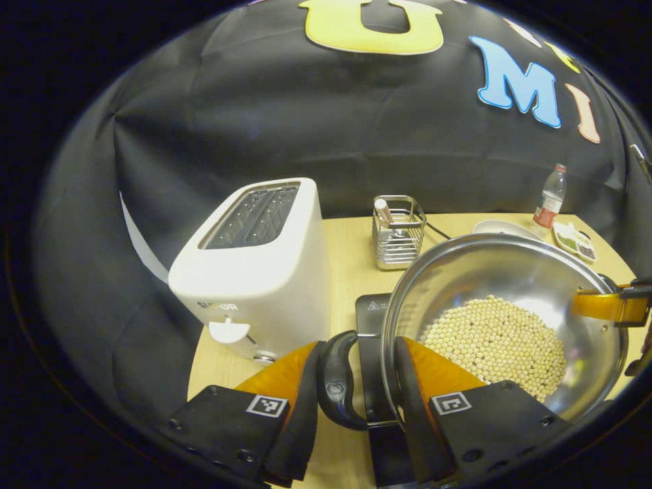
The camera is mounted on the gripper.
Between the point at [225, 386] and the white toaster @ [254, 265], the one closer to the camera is the white toaster @ [254, 265].
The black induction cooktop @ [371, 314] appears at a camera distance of ten inches.
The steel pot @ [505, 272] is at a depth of seven inches.
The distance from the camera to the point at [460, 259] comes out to eight inches.
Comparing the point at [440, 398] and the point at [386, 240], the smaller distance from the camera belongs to the point at [440, 398].
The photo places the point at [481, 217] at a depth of nineteen inches.
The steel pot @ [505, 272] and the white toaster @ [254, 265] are eleven inches apart.
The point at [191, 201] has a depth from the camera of nineteen inches.
